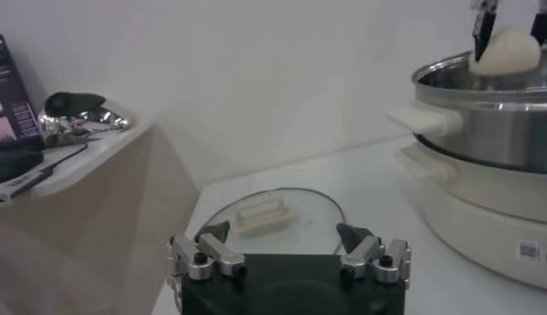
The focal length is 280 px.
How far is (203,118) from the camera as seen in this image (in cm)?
68.8

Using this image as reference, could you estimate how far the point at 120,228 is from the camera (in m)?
0.792

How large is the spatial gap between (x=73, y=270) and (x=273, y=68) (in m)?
0.835

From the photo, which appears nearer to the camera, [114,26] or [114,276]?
[114,26]

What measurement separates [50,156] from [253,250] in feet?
1.430

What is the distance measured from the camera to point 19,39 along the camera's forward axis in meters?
0.609

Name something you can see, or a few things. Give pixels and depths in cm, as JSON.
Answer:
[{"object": "steamer", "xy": [486, 162], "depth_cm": 27.3}]

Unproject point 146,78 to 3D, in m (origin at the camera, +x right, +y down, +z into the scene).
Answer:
(-0.297, -0.185, 0.647)

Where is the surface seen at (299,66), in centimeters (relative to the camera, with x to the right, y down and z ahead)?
(5.7, -21.2, 64.8)

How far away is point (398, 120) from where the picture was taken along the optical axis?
12.64 inches

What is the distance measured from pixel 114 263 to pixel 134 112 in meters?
0.475

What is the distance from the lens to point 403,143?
2.229 ft

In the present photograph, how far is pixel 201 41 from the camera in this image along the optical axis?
0.621 meters

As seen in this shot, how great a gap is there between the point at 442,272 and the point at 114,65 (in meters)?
0.731

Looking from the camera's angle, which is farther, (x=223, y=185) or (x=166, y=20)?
(x=223, y=185)

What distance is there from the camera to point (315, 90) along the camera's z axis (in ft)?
2.200

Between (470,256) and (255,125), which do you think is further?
(255,125)

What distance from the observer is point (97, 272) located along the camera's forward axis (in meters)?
0.846
